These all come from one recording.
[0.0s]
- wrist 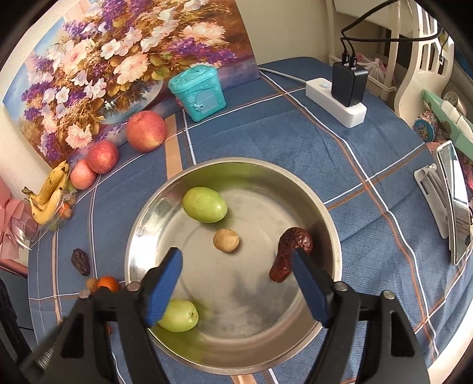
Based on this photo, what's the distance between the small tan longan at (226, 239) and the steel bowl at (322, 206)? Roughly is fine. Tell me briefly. Just about 0.10 m.
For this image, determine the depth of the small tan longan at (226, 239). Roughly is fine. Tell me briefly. 0.18 m.
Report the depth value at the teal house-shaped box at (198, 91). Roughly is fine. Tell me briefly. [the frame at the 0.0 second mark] 0.25 m or so.
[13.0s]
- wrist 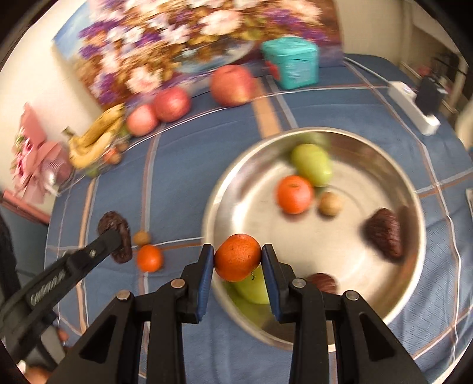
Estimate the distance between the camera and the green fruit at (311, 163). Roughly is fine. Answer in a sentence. That's 0.17 m.
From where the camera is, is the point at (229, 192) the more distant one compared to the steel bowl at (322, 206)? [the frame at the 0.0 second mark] Yes
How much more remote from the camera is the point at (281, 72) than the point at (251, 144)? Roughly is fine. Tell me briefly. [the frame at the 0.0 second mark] Roughly 0.09 m.
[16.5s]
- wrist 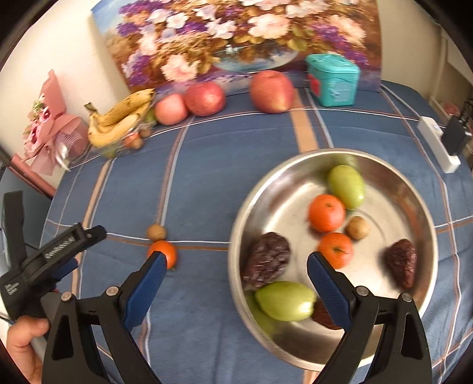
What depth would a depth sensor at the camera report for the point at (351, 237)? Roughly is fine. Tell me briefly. Maybe 0.16 m.
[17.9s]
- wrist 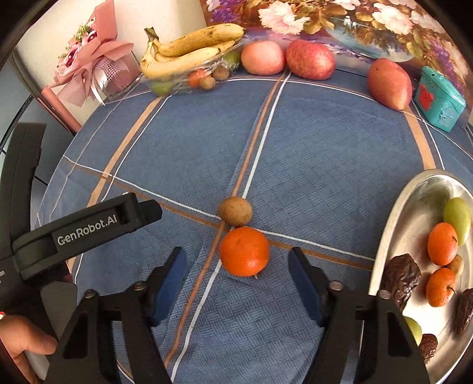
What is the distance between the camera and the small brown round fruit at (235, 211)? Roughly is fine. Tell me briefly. 0.14 m from the camera.
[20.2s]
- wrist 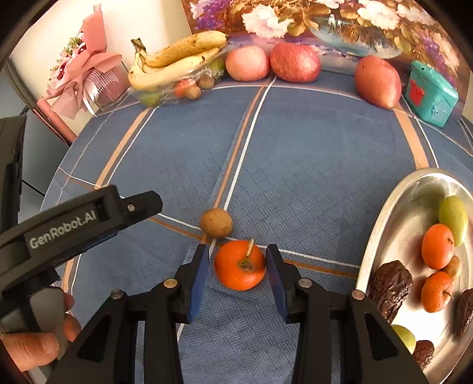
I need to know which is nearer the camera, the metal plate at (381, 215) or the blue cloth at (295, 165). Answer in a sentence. It's the metal plate.
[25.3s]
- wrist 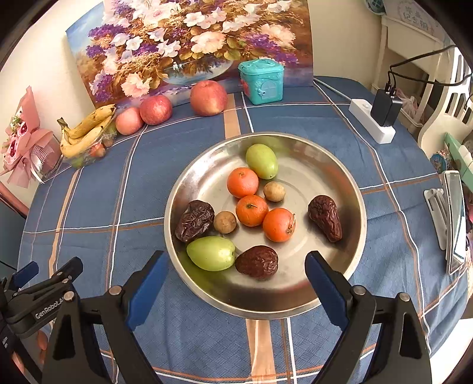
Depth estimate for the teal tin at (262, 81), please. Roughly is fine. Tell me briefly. Roughly 0.29 m.
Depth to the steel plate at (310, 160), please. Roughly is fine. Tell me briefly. Close to 0.23 m.
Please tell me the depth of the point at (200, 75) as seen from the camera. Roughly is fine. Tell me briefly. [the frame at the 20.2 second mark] About 0.22 m.
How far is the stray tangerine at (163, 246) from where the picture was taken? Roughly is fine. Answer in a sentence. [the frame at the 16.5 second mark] I'd say 0.19 m.
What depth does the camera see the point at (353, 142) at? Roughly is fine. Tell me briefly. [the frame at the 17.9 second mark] Estimated at 0.15 m.
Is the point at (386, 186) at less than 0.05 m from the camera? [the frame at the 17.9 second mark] No
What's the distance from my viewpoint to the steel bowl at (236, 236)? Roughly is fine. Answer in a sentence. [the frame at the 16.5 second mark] It's about 0.17 m away.
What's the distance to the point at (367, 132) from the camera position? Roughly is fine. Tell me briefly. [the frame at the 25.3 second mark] 0.27 m from the camera.
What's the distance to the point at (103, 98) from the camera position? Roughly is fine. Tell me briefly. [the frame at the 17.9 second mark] 0.44 m.
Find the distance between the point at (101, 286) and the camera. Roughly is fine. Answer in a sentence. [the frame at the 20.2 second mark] It's roughly 0.16 m from the lens.
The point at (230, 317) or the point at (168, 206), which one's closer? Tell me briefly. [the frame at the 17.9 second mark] The point at (230, 317), I think.
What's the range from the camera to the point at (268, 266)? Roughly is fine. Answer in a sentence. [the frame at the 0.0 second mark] The depth is 0.18 m.
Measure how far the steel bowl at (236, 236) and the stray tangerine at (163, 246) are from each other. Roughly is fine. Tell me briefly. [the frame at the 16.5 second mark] Somewhere around 0.09 m.
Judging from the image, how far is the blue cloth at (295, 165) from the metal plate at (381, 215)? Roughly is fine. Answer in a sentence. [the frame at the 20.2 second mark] I'd say 0.09 m.
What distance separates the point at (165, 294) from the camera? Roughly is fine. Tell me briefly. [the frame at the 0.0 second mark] About 0.08 m.
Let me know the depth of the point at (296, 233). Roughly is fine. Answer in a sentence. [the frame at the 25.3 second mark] It's 0.20 m away.
